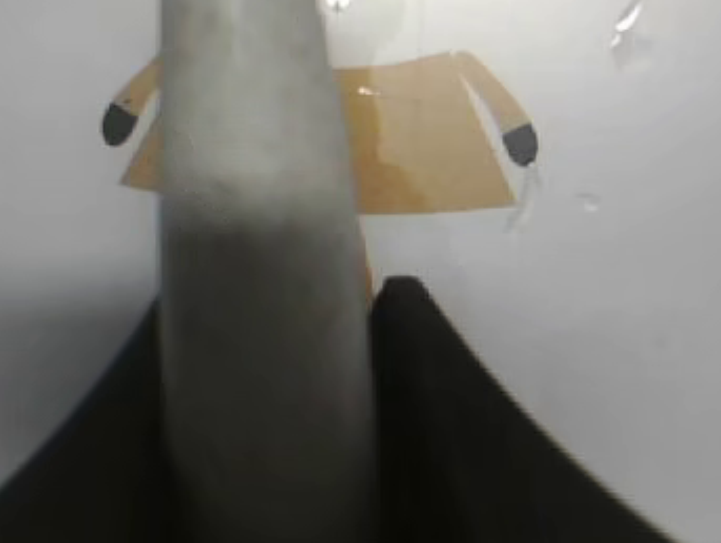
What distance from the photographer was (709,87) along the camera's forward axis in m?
0.160

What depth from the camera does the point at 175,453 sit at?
89 mm

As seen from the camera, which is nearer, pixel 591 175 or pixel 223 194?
pixel 223 194

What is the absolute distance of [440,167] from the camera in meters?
0.162

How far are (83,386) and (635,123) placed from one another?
0.097 metres

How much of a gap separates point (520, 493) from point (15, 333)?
0.359ft

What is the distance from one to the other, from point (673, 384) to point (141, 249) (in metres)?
0.086

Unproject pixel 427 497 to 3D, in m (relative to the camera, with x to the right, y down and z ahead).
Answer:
(0.005, 0.018, 0.087)

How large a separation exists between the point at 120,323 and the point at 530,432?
93 millimetres

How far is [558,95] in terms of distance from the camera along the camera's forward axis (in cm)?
16.0

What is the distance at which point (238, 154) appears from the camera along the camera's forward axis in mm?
91

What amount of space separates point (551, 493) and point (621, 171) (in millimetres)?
91

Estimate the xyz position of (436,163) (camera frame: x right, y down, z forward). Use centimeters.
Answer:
(1.2, -1.7, 16.2)

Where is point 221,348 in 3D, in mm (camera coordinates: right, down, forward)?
(-12, 6, 88)

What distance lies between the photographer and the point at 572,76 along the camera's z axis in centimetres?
16.0

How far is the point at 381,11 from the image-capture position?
0.158 m

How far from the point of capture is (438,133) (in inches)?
6.35

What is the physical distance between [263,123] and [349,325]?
20 millimetres

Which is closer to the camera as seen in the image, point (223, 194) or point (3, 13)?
point (223, 194)

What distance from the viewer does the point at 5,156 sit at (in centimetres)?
16.2

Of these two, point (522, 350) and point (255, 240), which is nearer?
point (255, 240)
